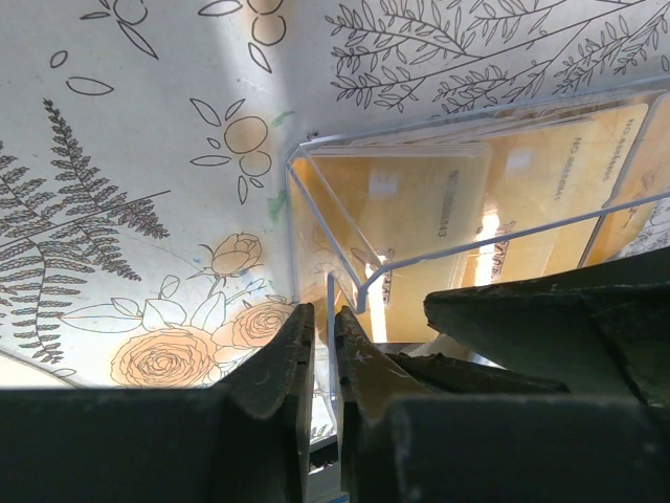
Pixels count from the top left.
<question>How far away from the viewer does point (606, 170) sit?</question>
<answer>about 0.183 m</answer>
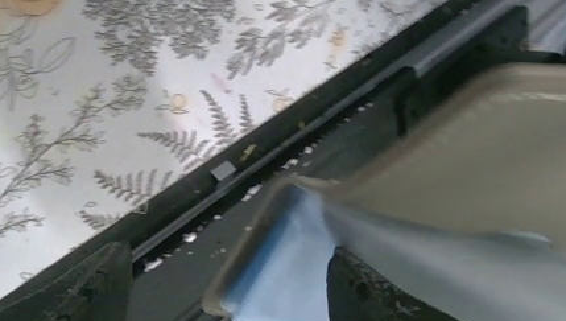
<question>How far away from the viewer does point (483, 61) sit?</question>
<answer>about 0.479 m</answer>
